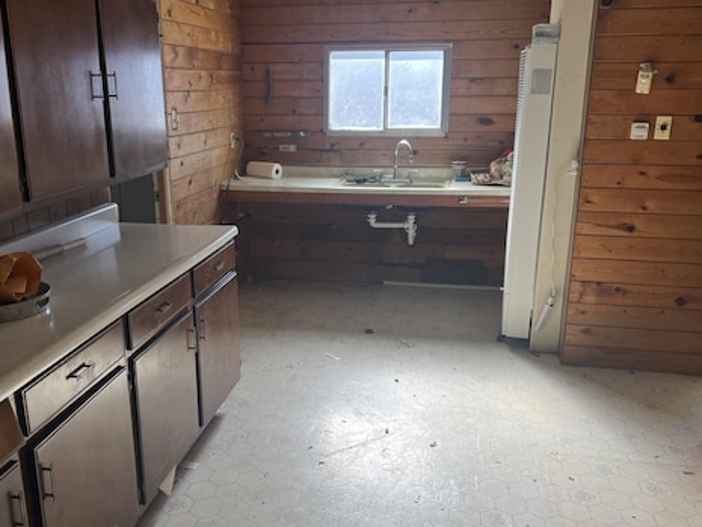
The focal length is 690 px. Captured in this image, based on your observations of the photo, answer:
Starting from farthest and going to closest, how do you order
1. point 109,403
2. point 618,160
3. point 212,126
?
1. point 212,126
2. point 618,160
3. point 109,403

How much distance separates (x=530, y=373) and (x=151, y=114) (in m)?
2.24

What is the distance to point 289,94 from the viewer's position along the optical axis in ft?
16.9

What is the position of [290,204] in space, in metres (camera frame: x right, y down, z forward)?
(-0.45, -0.44, 5.16)

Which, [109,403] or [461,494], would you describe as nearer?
[109,403]

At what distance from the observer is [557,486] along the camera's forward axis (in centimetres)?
257

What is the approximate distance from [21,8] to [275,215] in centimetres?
327

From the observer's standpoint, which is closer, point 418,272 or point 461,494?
point 461,494

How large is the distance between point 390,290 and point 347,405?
6.34 ft

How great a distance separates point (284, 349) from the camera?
152 inches

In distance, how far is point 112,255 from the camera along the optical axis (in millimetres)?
2490

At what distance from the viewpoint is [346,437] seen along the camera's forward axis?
2908 millimetres

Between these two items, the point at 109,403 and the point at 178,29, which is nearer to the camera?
the point at 109,403

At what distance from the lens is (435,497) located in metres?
2.49

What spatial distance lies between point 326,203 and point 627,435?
247cm

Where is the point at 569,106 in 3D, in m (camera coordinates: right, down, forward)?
(1.08, -0.77, 3.54)

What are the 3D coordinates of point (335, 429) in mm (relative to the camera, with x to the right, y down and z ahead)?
(-66, 720, 2969)

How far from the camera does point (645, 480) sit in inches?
103

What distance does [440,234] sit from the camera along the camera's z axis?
513 centimetres

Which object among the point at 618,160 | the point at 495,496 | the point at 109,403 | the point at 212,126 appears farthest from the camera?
the point at 212,126

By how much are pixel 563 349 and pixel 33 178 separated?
2.75 metres

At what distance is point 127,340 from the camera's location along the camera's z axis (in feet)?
6.65

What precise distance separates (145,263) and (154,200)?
1.39m
